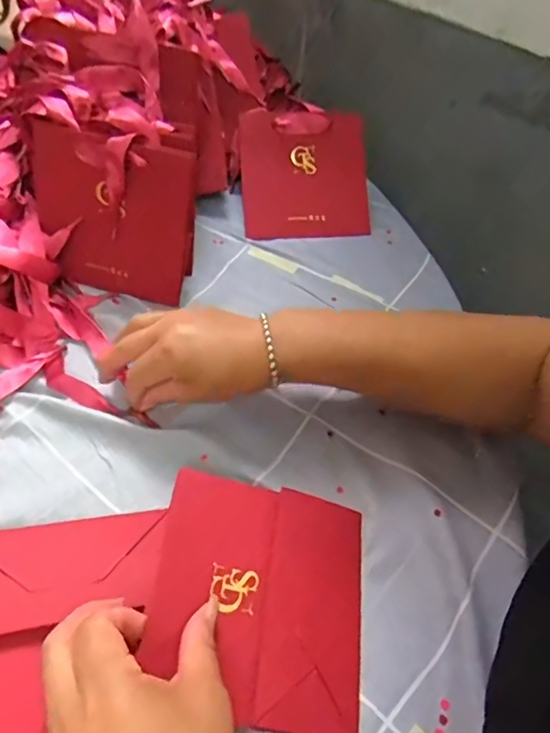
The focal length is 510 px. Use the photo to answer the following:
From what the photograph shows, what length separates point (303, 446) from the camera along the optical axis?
1.335ft

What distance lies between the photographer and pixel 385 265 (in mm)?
541

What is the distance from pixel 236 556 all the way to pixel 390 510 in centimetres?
11.9

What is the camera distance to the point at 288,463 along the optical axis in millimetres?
401

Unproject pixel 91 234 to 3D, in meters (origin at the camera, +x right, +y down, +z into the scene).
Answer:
(-0.170, -0.122, 0.476)

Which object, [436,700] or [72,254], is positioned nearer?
[436,700]

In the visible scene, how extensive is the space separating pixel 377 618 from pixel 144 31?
1.671 ft

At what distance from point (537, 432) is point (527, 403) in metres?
0.03

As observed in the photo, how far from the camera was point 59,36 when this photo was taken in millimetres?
453

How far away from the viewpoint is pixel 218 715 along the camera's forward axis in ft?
0.79

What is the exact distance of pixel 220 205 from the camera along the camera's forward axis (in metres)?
0.59

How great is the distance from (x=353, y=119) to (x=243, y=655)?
1.733 ft

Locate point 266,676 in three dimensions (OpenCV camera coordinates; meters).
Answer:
(-0.005, 0.180, 0.298)

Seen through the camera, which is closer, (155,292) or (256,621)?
(256,621)

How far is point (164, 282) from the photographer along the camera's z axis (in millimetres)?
488

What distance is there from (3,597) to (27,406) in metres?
0.15

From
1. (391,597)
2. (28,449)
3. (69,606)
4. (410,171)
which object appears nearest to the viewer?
(69,606)

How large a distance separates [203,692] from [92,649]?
57mm

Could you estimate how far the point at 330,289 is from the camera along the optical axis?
1.708 feet

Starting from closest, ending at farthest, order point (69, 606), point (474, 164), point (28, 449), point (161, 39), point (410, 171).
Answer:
point (69, 606) → point (28, 449) → point (161, 39) → point (474, 164) → point (410, 171)

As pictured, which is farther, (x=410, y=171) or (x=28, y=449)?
(x=410, y=171)

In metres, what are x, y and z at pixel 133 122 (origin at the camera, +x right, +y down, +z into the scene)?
(-0.116, -0.201, 0.422)

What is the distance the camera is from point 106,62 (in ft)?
1.52
